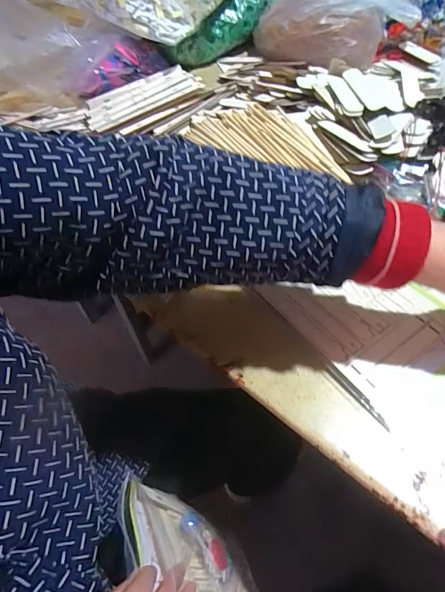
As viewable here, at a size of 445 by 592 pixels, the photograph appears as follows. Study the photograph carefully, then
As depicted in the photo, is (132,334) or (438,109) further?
(132,334)

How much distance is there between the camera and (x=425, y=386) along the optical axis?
0.332 m

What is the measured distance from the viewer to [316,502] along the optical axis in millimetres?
869

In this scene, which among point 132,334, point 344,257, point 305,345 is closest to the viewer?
point 344,257

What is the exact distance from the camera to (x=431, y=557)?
0.770 metres

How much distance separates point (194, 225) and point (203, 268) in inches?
1.26

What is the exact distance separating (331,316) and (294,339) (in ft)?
0.150

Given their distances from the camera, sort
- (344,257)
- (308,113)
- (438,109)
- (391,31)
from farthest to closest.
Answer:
(391,31), (308,113), (438,109), (344,257)

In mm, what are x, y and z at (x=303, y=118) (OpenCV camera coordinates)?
(126, -275, 579)

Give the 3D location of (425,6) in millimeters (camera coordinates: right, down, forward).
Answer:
(496, -706, 900)

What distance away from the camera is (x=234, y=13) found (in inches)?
30.66

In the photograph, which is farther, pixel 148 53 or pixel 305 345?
pixel 148 53

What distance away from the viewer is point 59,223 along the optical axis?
234mm

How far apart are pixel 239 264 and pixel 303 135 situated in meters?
0.364

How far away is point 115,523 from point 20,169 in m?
0.375

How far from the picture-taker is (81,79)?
2.321ft

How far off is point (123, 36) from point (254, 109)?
33.0 centimetres

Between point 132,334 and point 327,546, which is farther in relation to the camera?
point 132,334

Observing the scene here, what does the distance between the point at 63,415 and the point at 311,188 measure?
228mm

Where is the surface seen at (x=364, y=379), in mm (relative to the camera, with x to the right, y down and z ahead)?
(127, 75, 338)

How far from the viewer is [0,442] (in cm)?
20.8

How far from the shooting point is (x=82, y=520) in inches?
9.55

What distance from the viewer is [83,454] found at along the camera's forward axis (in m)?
0.251
